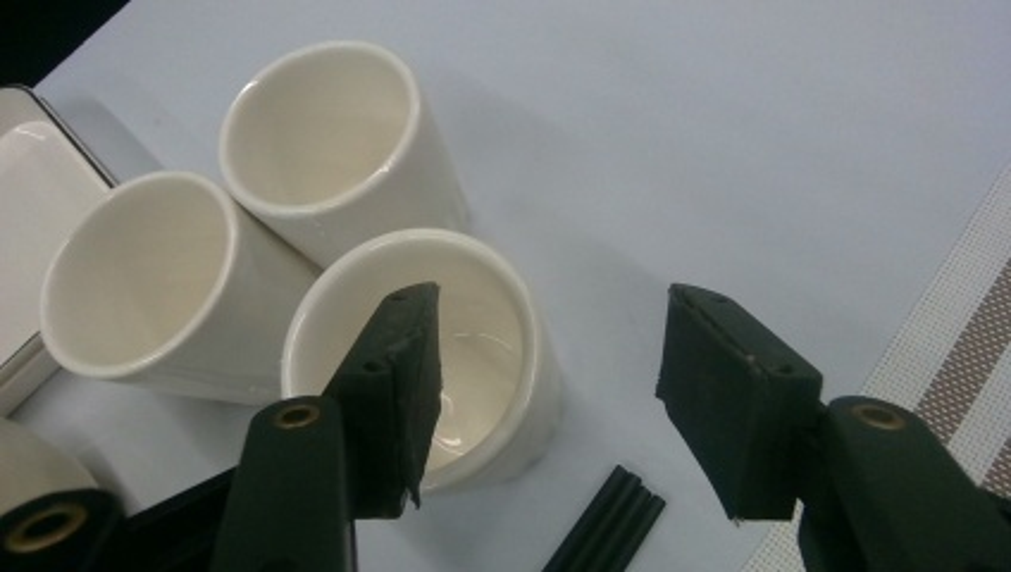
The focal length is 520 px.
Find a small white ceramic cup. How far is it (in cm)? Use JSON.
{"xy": [177, 284], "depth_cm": 17.9}
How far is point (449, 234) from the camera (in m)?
0.13
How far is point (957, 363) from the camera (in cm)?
16.0
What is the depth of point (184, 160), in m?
0.25
